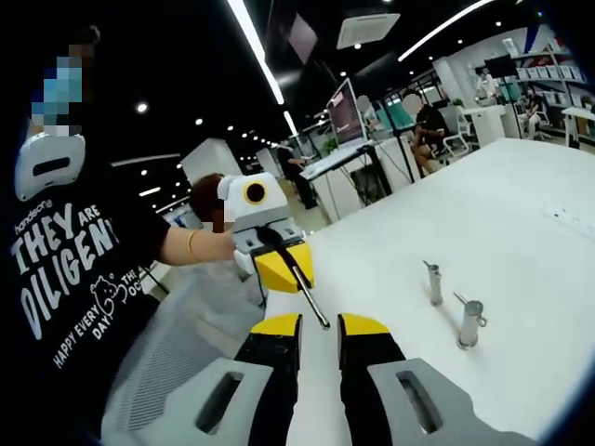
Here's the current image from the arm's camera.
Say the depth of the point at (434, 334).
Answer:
Seen from the camera, the point at (434, 334) lies at a depth of 7 inches.
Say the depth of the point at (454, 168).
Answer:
Seen from the camera, the point at (454, 168) lies at a depth of 21 inches.
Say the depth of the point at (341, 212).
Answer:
Seen from the camera, the point at (341, 212) lies at a depth of 85 inches.
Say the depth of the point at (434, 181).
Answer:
Seen from the camera, the point at (434, 181) lies at a depth of 20 inches.
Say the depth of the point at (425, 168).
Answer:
Seen from the camera, the point at (425, 168) lies at a depth of 74 inches.
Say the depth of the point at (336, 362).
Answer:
Seen from the camera, the point at (336, 362) lies at a depth of 8 inches.
